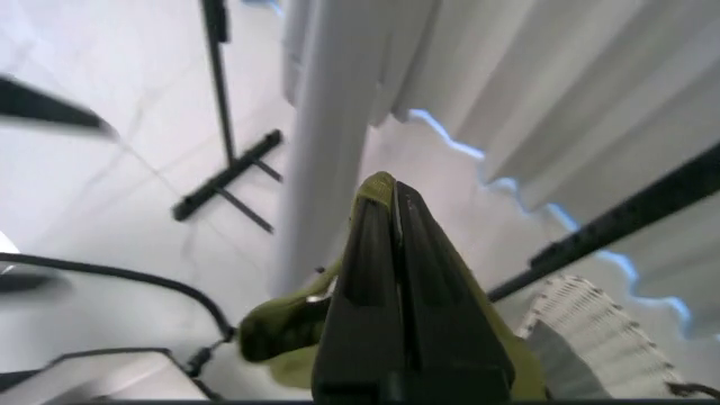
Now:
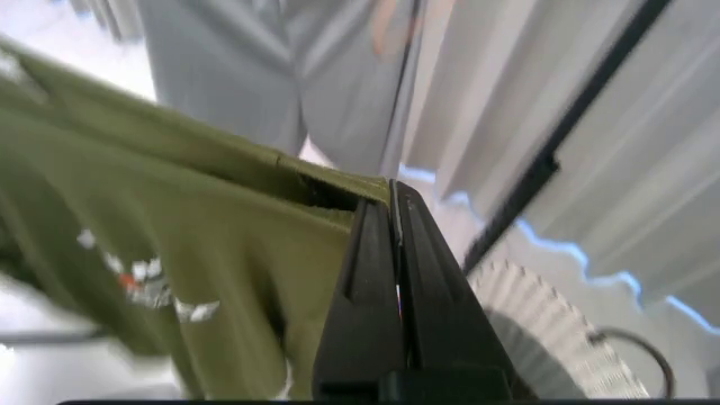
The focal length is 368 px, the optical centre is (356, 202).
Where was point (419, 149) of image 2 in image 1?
[470, 125]
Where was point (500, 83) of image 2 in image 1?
[592, 60]
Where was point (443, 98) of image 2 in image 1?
[515, 69]
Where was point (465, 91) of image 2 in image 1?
[543, 64]
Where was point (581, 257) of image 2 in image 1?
[629, 271]
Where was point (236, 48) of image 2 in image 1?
out of view
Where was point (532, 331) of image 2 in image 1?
[589, 357]
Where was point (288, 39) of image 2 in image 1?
out of view
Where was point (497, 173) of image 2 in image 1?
[558, 166]
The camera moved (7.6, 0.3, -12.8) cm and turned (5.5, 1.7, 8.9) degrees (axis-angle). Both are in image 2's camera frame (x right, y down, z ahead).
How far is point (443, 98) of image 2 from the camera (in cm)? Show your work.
Match in image 1: (515, 69)
Lens distortion: small
With the camera's turn undone = (515, 69) rotated by (-5.5, -1.7, -8.9) degrees = (479, 88)
Disparity in x = 479 − 443 = 36 px
Pixels from centre = 479 − 356 = 123 px
Depth = (focal length × move right − pixels from centre × move ahead) ÷ disparity = (368 × 7.6 − 123 × (-12.8)) ÷ 36 = (2796.8 − (-1574.4)) ÷ 36 = 4371.2 ÷ 36 = 121.4 cm
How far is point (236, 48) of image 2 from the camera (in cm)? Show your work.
Match in image 1: out of view, so can't triangulate
Depth by eye ≈ 51.7 cm
